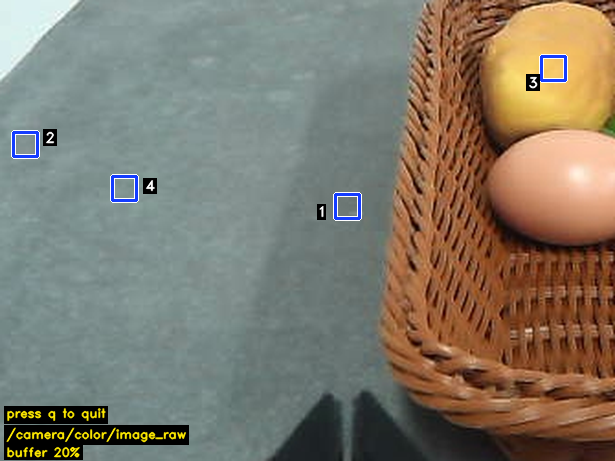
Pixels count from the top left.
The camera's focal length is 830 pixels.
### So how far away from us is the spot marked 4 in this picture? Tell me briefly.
0.419 m or so.

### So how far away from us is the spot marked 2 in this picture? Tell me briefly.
The depth is 0.475 m.

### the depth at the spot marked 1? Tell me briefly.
Its depth is about 0.381 m.

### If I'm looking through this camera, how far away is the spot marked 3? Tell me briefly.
Its depth is about 0.333 m.

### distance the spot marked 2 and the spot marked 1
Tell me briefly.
0.203 m

